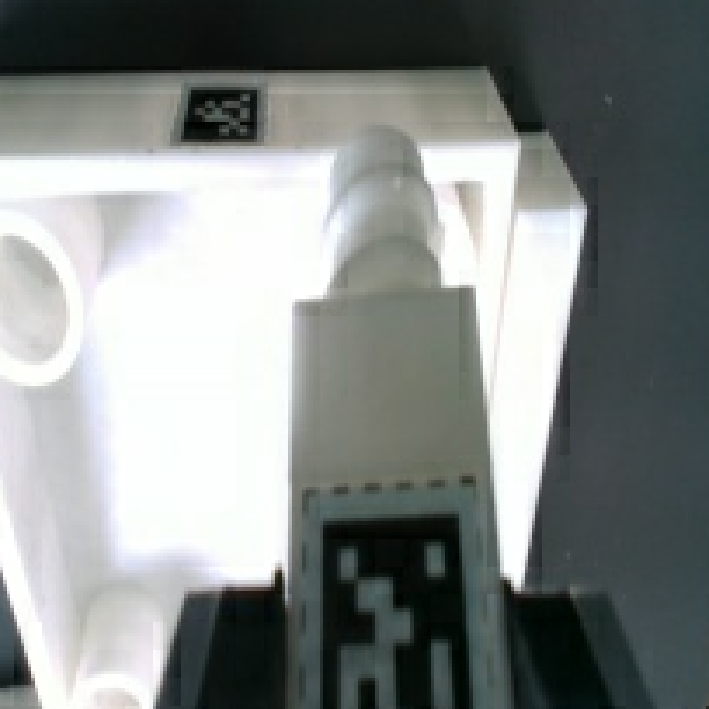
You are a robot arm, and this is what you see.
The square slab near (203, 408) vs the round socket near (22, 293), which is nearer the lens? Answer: round socket
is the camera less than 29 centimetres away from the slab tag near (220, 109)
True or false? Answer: true
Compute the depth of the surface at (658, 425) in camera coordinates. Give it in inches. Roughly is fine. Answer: 9
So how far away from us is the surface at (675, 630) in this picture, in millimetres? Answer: 289
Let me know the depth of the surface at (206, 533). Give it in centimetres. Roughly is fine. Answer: 23
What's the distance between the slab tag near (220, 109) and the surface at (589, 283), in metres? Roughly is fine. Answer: 0.14
